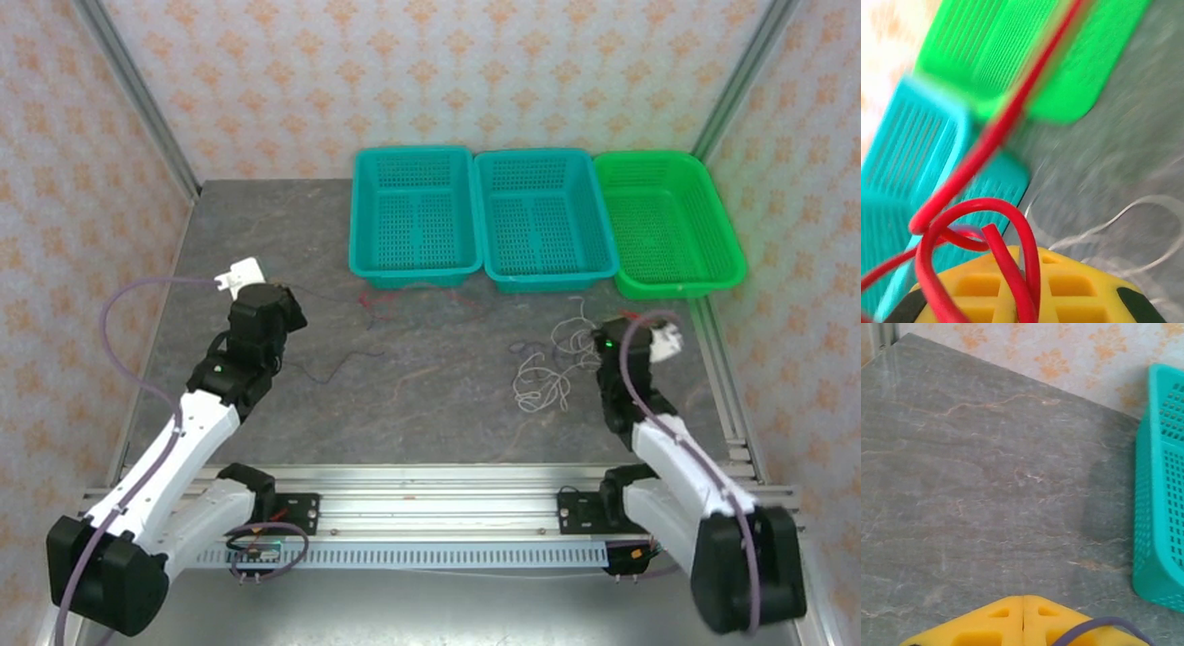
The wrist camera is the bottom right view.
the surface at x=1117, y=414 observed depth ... 21.3 inches
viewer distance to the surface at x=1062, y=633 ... 2.8 inches
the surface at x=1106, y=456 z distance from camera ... 18.4 inches
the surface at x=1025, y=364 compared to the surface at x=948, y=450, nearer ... the surface at x=948, y=450
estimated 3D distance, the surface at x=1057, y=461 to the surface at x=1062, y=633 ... 14.7 inches
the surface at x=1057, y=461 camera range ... 17.2 inches
